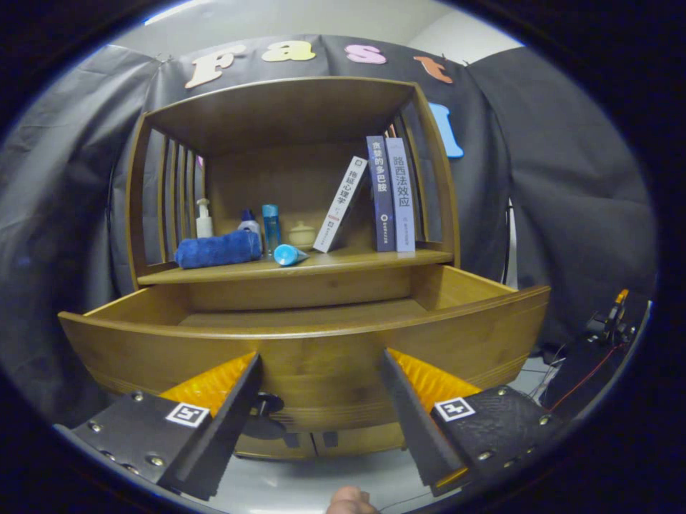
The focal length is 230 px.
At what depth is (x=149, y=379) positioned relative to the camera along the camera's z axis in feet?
0.429

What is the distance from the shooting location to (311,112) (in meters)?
0.443

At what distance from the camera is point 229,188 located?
24.50 inches

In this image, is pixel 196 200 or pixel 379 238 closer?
pixel 379 238

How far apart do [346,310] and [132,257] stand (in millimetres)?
423

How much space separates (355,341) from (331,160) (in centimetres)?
65.6

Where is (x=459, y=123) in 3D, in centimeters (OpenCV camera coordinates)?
(51.5, -65.7, 75.2)

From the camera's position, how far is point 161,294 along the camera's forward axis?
0.326m

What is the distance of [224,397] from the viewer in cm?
7.8

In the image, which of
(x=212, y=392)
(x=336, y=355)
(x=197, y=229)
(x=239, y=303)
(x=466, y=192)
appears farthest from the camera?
(x=466, y=192)

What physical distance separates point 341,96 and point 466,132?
69.4 centimetres

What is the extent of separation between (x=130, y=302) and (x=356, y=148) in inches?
28.92

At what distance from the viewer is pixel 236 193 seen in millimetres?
627

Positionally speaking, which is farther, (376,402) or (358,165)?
(358,165)

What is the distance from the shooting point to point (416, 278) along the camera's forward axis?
0.461 m

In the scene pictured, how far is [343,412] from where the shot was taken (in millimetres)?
149

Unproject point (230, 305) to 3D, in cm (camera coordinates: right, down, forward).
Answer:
(-24.2, 12.1, 45.4)
